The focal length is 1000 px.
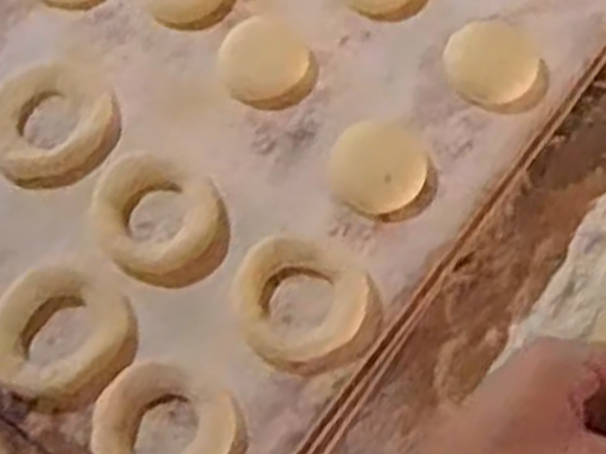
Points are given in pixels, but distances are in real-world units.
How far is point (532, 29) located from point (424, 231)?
15.7 centimetres

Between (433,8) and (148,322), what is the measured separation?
0.279 meters

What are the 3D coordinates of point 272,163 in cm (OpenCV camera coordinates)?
(-1.9, -4.1, 64.1)

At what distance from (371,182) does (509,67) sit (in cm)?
12.2

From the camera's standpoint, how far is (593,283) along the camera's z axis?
64.1cm

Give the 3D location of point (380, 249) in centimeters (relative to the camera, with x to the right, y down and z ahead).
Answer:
(4.8, 1.4, 61.7)

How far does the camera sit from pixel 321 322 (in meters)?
0.597

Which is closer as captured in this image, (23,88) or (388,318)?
(388,318)

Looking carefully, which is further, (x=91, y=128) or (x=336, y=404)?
(x=91, y=128)

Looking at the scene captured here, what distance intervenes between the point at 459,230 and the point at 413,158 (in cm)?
5.3

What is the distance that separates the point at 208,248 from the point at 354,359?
115 millimetres

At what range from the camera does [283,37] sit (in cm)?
67.5

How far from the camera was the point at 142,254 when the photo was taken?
0.625 m

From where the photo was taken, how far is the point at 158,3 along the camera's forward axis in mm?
696

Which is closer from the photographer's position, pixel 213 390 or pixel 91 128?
pixel 213 390

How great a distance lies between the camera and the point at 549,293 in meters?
0.646

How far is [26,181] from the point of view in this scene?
659mm

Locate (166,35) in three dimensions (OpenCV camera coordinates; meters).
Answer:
(-0.092, -0.130, 0.685)

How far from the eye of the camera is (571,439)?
1.358ft

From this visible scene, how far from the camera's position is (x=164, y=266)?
24.54 inches

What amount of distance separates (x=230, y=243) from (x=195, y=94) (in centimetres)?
10.7
